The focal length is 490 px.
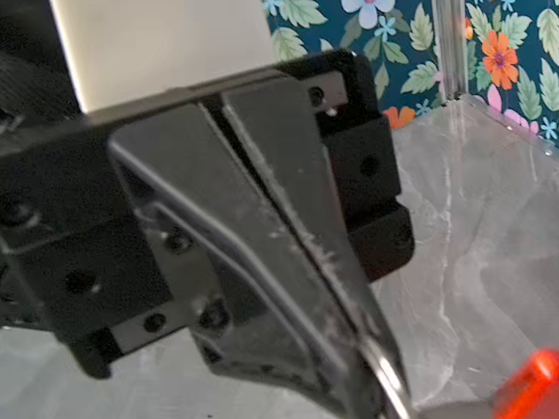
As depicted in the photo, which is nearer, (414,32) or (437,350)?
(437,350)

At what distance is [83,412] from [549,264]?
50.1 cm

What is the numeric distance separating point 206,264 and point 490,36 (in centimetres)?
72.1

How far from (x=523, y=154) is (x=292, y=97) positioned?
62.4cm

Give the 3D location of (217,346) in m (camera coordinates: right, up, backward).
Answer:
(-0.014, -0.032, -0.135)

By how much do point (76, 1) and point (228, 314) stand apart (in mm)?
75

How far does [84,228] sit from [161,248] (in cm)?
1.7

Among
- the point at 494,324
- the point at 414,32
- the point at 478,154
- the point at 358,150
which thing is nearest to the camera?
the point at 358,150

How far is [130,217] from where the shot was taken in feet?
0.458

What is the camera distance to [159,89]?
0.144 metres

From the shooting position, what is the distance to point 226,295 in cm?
13.4

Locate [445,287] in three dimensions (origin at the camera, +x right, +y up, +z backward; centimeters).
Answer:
(18.2, -8.2, -52.7)

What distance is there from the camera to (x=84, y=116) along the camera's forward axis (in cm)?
13.9

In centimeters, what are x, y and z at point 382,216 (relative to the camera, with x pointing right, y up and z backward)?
(3.4, -0.2, -16.1)

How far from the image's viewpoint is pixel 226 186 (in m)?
0.108

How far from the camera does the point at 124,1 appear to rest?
0.436ft

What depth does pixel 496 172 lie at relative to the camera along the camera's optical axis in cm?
63.7

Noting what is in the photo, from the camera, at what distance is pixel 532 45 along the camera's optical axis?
62.9cm

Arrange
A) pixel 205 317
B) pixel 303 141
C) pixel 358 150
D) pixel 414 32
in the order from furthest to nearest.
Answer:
pixel 414 32 > pixel 358 150 > pixel 205 317 > pixel 303 141

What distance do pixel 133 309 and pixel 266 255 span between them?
0.069 metres

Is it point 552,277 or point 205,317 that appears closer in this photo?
point 205,317

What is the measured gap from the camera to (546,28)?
23.35 inches

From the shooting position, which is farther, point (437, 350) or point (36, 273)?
point (437, 350)
